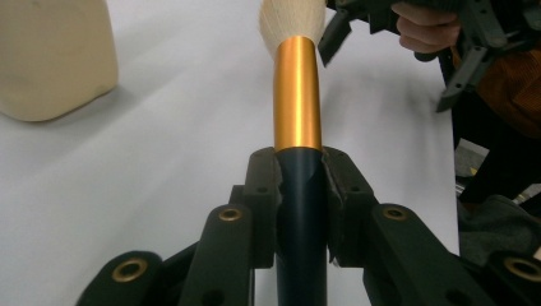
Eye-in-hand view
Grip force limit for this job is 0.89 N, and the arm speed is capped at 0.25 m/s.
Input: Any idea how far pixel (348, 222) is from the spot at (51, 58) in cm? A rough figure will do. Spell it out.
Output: Twenty centimetres
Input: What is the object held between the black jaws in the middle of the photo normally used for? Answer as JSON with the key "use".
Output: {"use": "applying makeup powder"}
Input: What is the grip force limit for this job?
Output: The grip force limit is 0.89 N.
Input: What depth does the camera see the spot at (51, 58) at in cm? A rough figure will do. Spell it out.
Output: Seventeen centimetres
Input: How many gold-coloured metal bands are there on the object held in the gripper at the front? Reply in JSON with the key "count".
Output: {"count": 1}
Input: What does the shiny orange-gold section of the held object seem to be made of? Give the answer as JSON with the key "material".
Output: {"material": "metal"}
